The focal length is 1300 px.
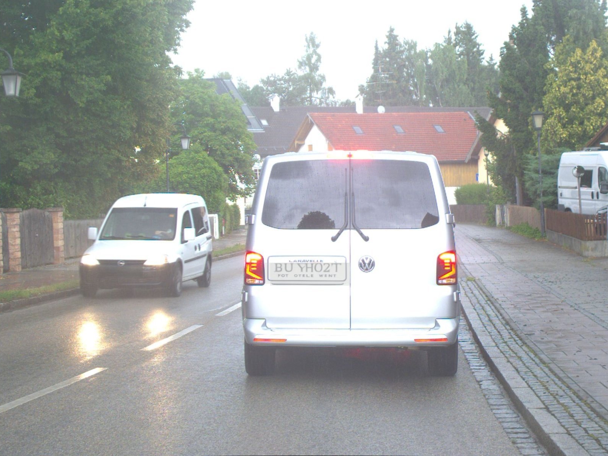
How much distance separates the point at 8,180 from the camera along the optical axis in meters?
33.0

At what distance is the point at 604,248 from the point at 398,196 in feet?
73.2

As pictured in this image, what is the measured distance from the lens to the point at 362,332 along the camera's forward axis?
34.4ft

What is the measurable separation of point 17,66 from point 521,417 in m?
24.4

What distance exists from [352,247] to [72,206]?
24.5 meters

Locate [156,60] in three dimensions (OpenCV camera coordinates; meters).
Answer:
(-4.02, -4.53, 35.43)

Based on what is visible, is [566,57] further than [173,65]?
Yes

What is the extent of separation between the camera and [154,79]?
36.3 meters

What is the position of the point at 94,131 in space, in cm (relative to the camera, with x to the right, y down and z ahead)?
(-538, -247, 3342)

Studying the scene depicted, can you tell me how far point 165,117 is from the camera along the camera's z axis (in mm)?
39518

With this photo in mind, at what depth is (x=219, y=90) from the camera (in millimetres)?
71420

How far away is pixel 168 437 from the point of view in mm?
8634

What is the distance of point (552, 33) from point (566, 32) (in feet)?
4.25

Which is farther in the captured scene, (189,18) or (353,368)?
(189,18)

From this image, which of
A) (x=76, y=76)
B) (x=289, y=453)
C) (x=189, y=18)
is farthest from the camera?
(x=189, y=18)

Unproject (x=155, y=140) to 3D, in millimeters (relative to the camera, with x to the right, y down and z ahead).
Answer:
(-4465, -2614, 39234)

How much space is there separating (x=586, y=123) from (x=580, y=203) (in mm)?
6350

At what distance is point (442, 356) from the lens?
34.4 ft

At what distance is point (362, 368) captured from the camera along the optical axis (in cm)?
1047

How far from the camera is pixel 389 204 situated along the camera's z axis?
10.5 m

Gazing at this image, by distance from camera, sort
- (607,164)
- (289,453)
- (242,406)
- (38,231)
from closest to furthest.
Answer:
(289,453) < (242,406) < (38,231) < (607,164)

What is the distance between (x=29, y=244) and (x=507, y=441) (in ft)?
74.0
